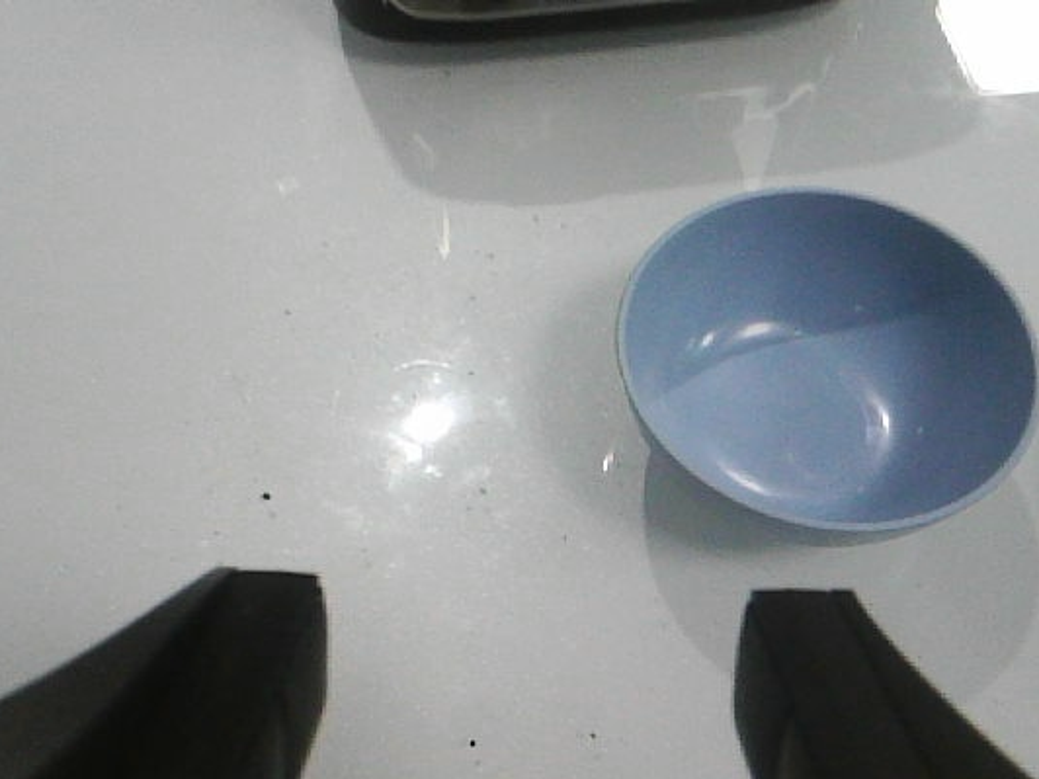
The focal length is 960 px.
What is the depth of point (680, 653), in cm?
31.6
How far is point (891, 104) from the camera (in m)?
0.444
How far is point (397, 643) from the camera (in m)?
0.319
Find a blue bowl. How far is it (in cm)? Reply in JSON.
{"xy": [832, 360], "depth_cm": 36.6}
